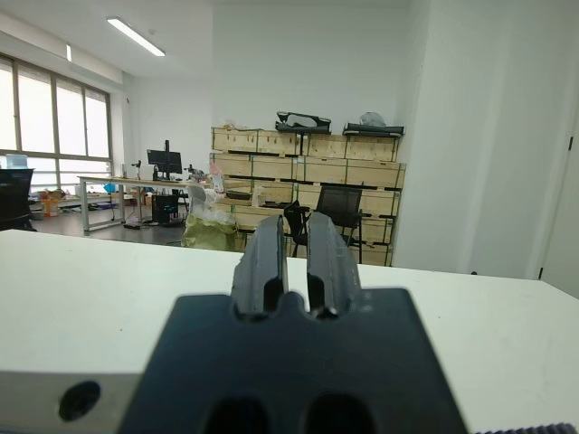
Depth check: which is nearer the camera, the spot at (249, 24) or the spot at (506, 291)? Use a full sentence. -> When the spot at (249, 24) and the spot at (506, 291) are compared by distance to the camera, the closer is the spot at (506, 291).
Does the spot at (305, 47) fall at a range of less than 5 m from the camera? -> Yep.
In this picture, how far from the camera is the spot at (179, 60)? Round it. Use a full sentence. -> Seen from the camera, the spot at (179, 60) lies at a depth of 4.1 m.
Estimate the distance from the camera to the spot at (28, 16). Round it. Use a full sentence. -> The spot at (28, 16) sits 3.1 m from the camera.
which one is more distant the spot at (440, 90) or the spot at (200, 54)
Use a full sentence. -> For the spot at (440, 90) versus the spot at (200, 54), the deeper object is the spot at (200, 54).
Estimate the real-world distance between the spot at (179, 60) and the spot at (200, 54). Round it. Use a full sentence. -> Taking depth into account, the spot at (179, 60) and the spot at (200, 54) are 0.4 m apart.
